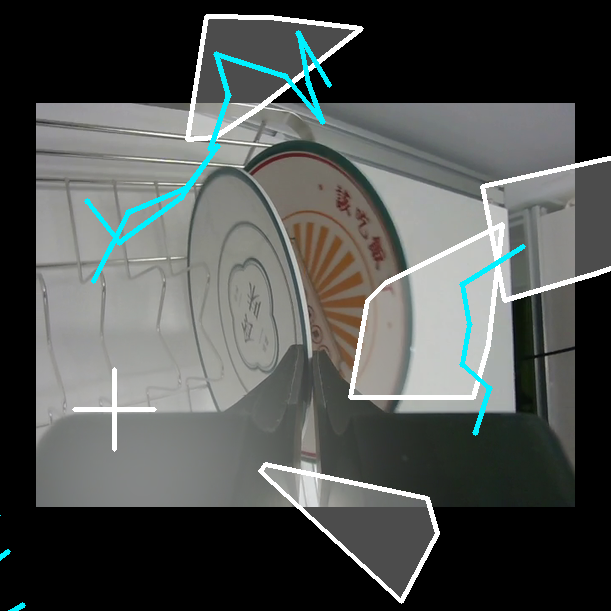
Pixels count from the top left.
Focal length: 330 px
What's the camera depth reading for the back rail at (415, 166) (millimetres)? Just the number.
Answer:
457
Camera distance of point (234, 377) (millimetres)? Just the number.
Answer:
221
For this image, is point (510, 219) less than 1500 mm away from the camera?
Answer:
yep
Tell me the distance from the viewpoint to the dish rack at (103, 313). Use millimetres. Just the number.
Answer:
266
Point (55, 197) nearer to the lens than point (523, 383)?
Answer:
yep
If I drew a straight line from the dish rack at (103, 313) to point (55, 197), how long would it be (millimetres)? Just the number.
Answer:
98
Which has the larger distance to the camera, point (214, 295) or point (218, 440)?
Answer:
point (214, 295)
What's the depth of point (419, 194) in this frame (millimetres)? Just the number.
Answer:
444
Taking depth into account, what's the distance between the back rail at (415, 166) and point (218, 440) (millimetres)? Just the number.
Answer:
496
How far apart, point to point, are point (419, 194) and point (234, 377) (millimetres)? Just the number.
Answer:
357
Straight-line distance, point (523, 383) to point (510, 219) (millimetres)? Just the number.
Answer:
357
